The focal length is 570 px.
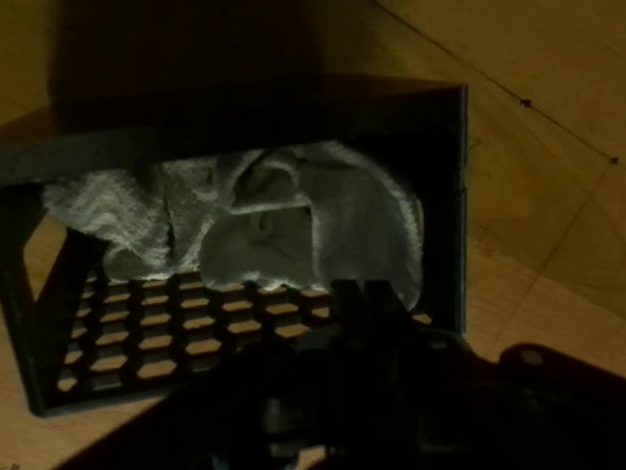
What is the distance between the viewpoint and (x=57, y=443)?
0.304m

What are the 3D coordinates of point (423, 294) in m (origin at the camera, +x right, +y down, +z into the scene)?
(0.037, 0.020, 0.196)

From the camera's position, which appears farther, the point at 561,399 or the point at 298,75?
the point at 298,75

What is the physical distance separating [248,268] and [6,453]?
0.653 feet

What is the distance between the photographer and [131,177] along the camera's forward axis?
0.191 m

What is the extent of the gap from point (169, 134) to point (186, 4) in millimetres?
147

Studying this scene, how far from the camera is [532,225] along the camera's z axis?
13.43 inches

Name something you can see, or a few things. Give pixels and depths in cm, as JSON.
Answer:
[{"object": "grey cloth", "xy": [363, 225], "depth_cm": 19.5}]

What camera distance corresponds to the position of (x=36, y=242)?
0.875 ft

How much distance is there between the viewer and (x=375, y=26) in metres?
0.283

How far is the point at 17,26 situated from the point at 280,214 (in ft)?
0.478

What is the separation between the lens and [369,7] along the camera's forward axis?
0.917 feet

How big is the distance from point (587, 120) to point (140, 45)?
24.1 cm

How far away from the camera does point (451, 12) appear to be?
291 mm

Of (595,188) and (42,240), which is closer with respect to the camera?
(42,240)

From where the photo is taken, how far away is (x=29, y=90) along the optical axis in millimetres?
249

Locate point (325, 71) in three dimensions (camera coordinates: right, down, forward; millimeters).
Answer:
(6, -80, 283)
